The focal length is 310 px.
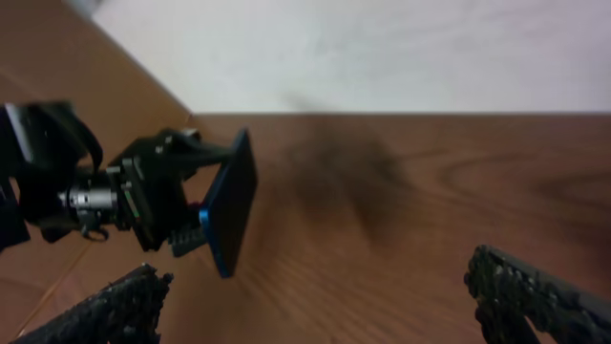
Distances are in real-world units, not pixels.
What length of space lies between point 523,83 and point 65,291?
992 mm

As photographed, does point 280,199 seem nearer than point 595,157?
No

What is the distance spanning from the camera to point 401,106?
48.2cm

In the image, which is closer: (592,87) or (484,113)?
(592,87)

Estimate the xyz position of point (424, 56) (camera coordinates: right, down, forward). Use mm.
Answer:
(152, -142, 385)

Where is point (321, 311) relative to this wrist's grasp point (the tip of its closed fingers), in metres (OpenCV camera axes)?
(0.023, 0.136, 0.282)

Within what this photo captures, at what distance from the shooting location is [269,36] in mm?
493

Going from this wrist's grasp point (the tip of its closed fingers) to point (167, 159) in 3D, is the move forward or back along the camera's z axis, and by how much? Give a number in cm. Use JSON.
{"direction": "forward", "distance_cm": 16.3}

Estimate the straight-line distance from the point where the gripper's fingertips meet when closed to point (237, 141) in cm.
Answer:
23.3

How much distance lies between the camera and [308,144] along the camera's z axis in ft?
1.901

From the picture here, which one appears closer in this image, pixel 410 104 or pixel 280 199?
pixel 410 104

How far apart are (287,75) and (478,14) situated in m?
0.319

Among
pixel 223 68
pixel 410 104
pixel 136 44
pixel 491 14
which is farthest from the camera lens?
pixel 136 44

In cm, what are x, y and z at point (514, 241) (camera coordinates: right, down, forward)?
(21.5, 7.2, 31.2)

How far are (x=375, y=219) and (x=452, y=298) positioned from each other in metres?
0.132

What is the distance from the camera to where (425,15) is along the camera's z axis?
34.1 cm

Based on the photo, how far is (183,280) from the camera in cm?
54.0

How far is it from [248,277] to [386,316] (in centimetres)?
21.8

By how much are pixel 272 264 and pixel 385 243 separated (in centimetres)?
17.2

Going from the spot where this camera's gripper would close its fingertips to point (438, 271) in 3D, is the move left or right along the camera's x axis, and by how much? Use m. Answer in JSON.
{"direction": "right", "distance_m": 0.147}

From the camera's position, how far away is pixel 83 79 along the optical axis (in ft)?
2.546

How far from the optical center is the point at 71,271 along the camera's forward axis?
2.561ft

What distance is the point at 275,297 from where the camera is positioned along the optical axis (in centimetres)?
42.2

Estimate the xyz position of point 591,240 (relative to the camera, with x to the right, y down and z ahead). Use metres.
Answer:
(0.264, 0.064, 0.280)

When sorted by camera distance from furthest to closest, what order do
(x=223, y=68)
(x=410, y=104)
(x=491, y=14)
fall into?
(x=223, y=68) > (x=410, y=104) > (x=491, y=14)

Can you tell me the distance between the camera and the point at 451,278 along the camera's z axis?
32.3 cm

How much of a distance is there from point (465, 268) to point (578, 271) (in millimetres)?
90
